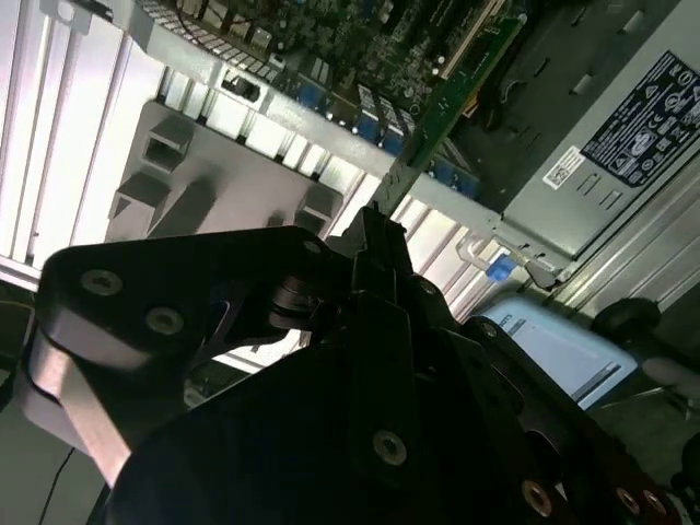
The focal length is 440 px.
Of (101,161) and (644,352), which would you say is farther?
(644,352)

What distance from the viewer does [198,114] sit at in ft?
1.327

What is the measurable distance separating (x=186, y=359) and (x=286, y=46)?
1.118 ft

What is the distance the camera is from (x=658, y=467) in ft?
6.915

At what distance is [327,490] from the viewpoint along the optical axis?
0.062m

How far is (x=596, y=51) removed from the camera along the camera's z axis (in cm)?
26.0

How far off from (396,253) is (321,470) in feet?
0.294

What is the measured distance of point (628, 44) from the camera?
9.29 inches

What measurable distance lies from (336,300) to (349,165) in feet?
1.098

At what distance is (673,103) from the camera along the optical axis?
0.786 ft

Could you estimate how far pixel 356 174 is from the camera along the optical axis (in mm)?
437

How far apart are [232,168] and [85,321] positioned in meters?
0.379

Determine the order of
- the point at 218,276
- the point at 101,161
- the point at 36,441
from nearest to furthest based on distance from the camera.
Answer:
the point at 218,276
the point at 101,161
the point at 36,441

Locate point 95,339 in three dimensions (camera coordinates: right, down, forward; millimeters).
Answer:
(-40, 13, 68)

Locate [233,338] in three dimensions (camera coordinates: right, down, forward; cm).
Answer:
(-2.7, 1.9, 10.3)

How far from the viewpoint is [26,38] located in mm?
368

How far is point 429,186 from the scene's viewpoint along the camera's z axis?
260 millimetres

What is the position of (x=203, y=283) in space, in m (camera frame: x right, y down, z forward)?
(-0.029, 0.005, 0.086)

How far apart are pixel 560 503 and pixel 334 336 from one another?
0.169 ft

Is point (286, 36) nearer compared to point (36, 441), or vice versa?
point (286, 36)

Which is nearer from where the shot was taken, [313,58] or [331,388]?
[331,388]

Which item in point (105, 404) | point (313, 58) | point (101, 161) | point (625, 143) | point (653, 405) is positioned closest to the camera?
point (105, 404)

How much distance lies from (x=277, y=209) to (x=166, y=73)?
159 millimetres
